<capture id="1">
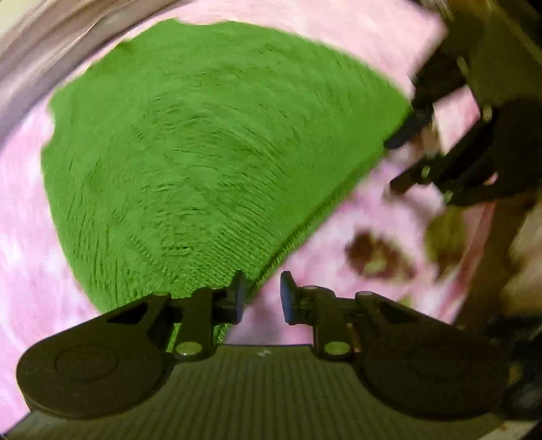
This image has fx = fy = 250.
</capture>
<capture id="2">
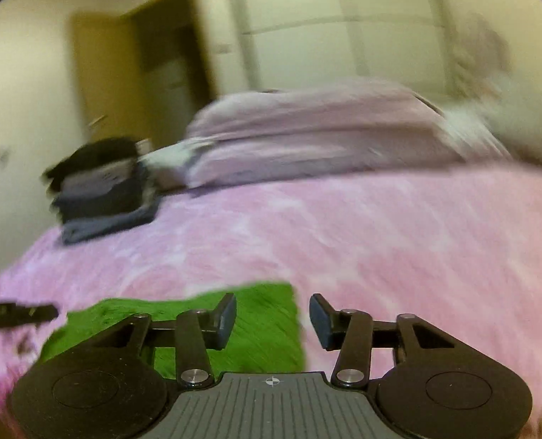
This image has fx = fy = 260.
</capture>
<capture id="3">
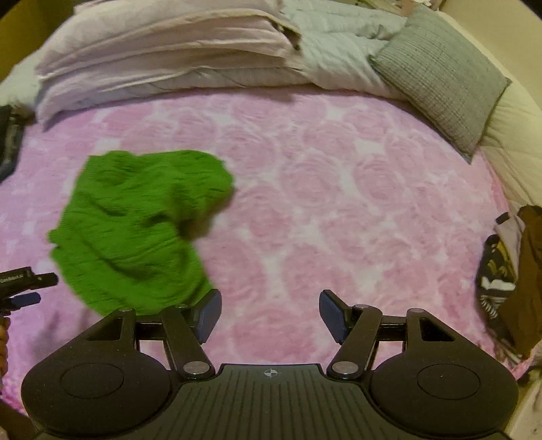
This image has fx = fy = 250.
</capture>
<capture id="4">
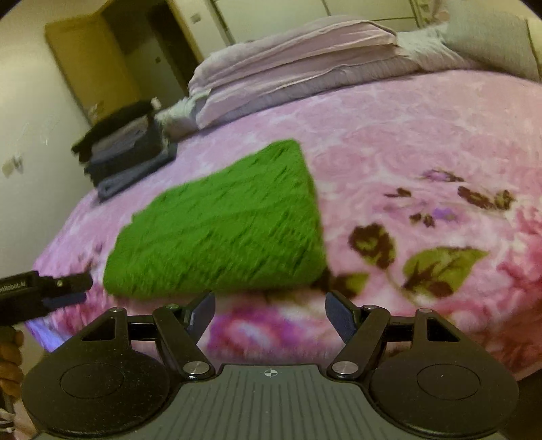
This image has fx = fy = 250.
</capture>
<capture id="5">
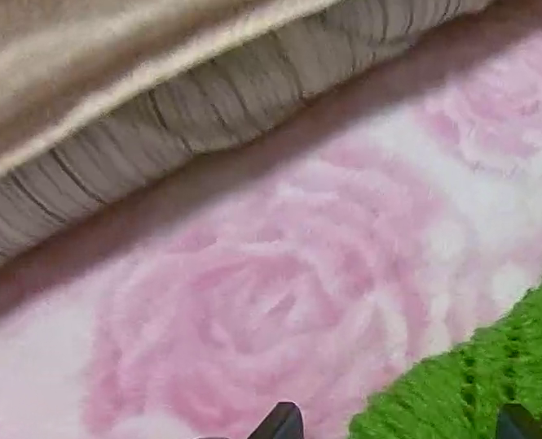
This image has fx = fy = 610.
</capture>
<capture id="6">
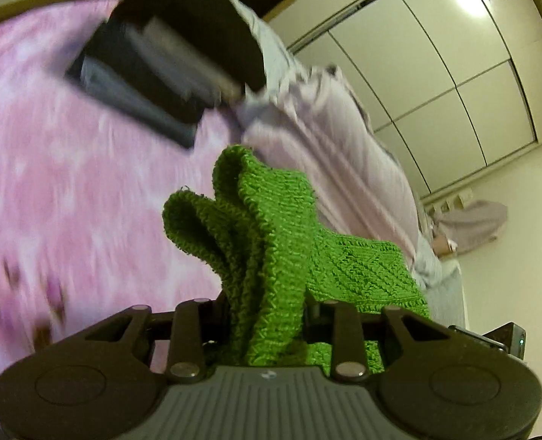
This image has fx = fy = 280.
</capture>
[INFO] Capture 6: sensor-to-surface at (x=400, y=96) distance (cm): 184.7
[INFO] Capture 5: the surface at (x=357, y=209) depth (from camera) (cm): 19.4
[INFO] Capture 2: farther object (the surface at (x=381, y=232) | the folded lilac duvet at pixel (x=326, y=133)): folded lilac duvet at pixel (x=326, y=133)
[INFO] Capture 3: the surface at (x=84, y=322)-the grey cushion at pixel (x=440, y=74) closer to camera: surface at (x=84, y=322)
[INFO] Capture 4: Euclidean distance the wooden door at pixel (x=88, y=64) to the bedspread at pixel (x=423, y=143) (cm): 261.9
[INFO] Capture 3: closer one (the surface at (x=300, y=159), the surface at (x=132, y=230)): surface at (x=132, y=230)
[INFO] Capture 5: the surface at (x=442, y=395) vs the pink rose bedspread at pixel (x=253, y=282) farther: pink rose bedspread at pixel (x=253, y=282)
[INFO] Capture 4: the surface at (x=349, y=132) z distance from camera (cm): 43.2
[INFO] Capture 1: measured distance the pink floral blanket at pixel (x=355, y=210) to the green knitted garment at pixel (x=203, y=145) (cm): 13.6
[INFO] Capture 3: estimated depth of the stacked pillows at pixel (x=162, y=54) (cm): 44.2
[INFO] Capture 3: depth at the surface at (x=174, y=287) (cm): 31.0
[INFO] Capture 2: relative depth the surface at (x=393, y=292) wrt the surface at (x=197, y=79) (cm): -258.3
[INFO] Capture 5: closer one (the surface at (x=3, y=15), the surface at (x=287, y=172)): surface at (x=3, y=15)
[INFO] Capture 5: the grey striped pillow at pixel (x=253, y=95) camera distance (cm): 20.8
